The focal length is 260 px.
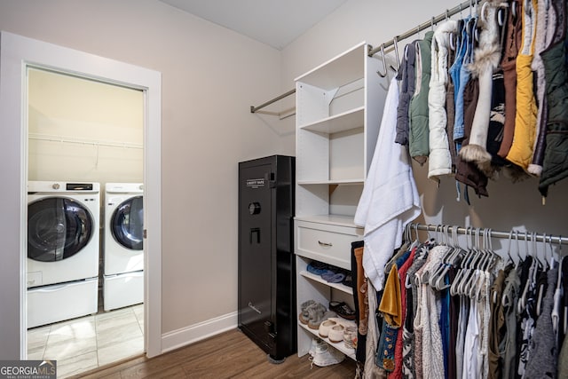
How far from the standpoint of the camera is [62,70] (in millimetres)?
1635

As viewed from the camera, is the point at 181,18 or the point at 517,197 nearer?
the point at 517,197

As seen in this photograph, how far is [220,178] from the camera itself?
2.28 m

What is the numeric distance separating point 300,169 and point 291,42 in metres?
1.44

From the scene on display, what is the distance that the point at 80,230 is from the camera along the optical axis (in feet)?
8.68

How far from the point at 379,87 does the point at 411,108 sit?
451mm

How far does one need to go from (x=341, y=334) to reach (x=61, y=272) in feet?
8.75

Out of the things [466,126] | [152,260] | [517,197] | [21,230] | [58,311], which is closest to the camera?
[466,126]

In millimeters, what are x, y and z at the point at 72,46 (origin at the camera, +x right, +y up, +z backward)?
(-1353, 914, -1665)

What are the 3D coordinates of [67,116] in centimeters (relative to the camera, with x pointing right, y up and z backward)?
(-241, 81, -289)

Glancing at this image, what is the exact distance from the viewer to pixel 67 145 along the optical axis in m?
2.89

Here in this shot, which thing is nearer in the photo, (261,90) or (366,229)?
(366,229)

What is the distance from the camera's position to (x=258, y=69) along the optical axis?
2.54 meters

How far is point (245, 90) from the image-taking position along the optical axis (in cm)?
245

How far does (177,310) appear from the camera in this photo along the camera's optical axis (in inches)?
80.9

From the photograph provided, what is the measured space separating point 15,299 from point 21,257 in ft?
0.78

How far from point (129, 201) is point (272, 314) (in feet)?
7.02

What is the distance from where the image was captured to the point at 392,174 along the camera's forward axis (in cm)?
123

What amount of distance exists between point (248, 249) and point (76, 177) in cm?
228

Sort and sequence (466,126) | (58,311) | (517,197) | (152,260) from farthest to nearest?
(58,311)
(152,260)
(517,197)
(466,126)

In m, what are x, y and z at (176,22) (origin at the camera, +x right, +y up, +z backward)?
(-0.85, 1.32, -2.06)

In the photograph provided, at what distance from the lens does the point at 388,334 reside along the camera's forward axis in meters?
1.18

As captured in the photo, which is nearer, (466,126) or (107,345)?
(466,126)
